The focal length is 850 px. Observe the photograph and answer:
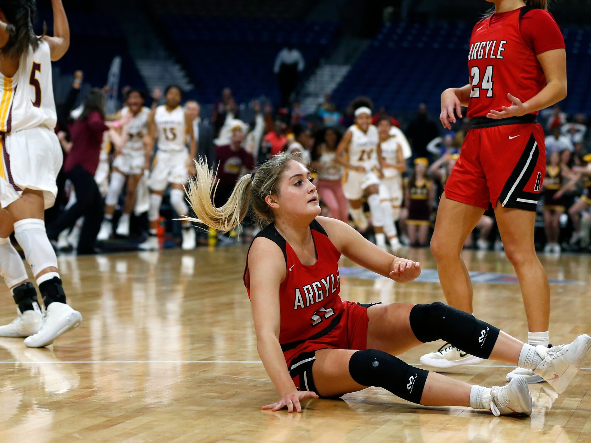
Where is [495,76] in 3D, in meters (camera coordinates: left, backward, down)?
(-0.84, -3.56, -0.61)

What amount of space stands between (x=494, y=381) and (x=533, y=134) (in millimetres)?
1019

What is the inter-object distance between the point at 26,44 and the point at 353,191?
8155 mm

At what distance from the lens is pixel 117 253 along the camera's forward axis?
961 centimetres

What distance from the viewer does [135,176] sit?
11.0m

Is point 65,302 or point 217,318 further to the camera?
point 217,318

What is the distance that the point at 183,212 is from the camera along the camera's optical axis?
10787mm

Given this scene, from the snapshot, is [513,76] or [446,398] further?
[513,76]

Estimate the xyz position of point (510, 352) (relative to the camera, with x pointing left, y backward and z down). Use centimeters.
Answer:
(-71, -284, 43)

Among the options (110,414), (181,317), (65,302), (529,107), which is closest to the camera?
(110,414)

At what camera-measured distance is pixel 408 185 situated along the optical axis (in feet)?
44.2

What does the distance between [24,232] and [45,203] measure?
9.0 inches

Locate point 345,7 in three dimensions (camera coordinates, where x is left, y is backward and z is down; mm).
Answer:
(-1523, -25660, -6484)

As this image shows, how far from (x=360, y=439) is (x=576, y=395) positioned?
112cm

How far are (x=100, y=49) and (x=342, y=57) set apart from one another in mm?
6567

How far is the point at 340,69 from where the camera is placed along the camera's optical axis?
22.8m

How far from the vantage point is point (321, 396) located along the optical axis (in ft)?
9.99

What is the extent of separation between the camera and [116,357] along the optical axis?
3.78m

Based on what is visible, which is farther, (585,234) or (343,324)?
(585,234)

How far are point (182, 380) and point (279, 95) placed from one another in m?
18.3

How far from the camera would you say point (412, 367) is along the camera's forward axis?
278cm

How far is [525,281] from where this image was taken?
3511 millimetres

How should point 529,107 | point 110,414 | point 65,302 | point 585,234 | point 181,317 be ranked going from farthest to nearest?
point 585,234 > point 181,317 > point 65,302 > point 529,107 > point 110,414
